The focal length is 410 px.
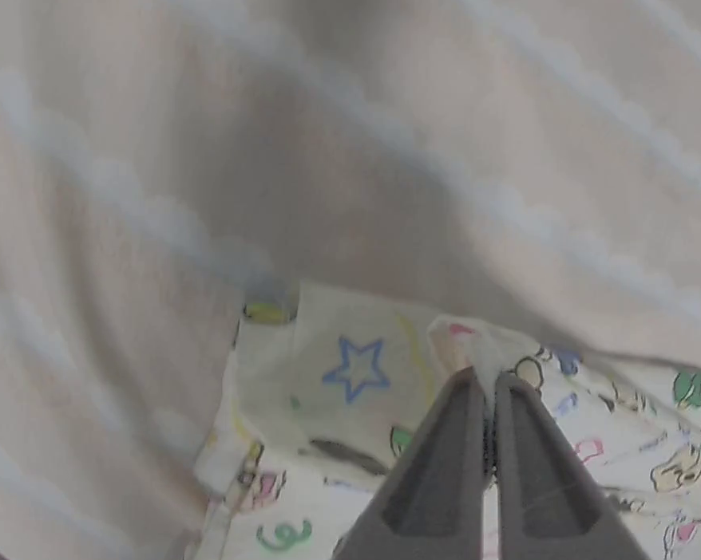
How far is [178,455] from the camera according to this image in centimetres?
18.0

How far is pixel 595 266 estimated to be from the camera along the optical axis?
187 mm

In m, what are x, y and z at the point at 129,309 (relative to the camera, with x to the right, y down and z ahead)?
(-0.087, 0.015, 0.166)

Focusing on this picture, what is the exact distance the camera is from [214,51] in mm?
149

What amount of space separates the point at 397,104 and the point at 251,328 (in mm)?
105

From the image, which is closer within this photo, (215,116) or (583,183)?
(215,116)

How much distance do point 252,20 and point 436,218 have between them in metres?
0.112

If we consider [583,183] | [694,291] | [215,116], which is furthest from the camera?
[694,291]

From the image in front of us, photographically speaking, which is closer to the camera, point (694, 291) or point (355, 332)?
point (355, 332)

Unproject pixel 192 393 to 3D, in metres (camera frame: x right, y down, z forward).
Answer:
(-0.065, 0.047, 0.175)

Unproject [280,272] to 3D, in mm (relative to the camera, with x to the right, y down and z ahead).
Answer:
(-27, -3, 170)

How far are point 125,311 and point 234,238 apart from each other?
0.053m

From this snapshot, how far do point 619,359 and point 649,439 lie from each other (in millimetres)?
49

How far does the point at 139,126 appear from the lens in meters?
0.153

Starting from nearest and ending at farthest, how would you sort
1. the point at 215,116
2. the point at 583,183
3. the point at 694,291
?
the point at 215,116 < the point at 583,183 < the point at 694,291

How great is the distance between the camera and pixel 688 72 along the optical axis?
16.9cm

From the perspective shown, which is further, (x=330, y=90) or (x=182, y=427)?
(x=182, y=427)

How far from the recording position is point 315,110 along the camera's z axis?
0.158 meters

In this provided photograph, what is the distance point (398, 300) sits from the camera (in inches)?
6.99

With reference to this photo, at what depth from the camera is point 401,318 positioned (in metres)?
0.165

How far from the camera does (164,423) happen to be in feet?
0.579

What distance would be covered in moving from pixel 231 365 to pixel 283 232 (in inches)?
2.22

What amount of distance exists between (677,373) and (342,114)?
0.230 meters
